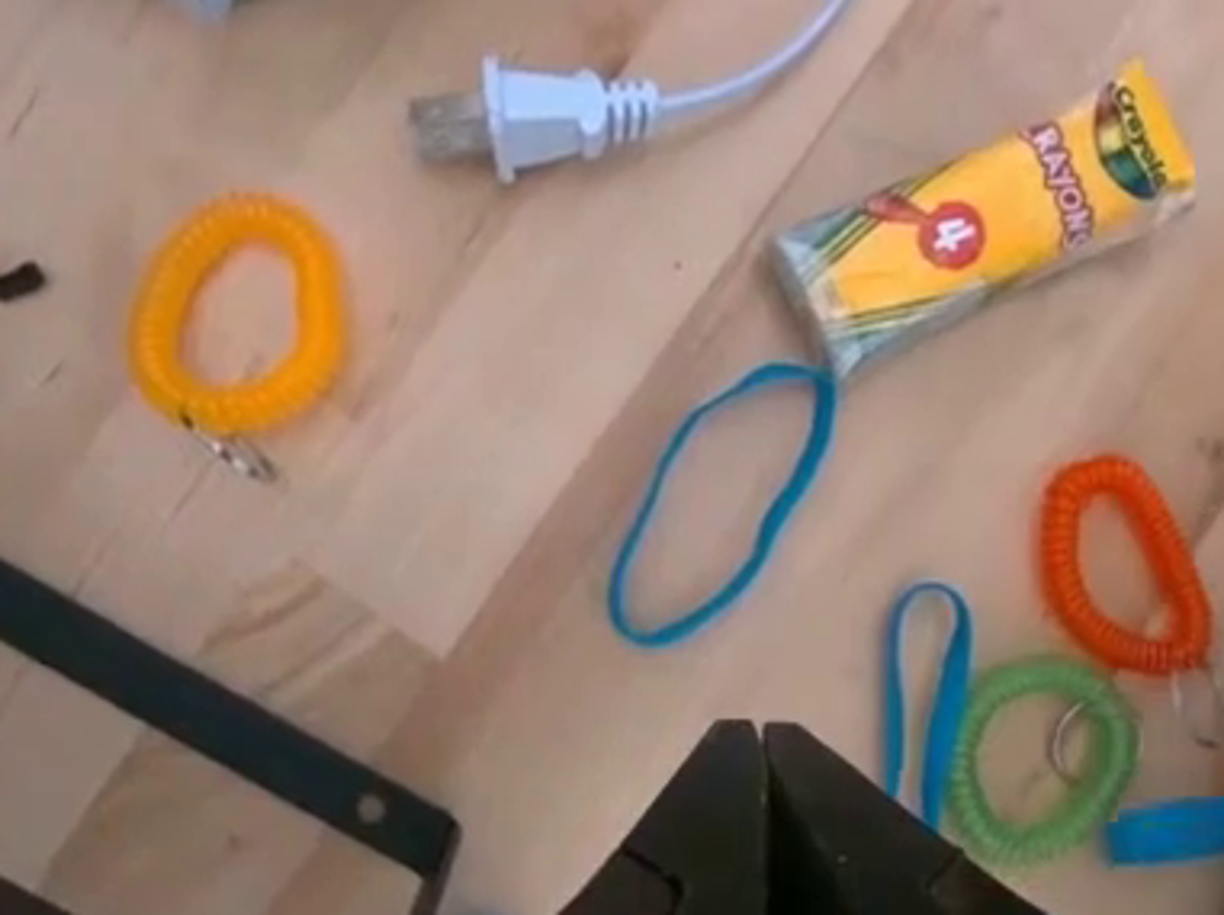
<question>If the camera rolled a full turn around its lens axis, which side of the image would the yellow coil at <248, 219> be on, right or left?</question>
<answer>Left.</answer>
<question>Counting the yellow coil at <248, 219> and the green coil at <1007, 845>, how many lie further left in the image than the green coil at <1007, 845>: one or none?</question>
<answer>One.</answer>
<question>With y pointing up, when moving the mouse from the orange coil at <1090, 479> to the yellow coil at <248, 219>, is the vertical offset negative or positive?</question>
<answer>Positive.</answer>
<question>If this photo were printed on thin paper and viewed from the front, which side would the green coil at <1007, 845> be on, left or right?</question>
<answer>Right.</answer>
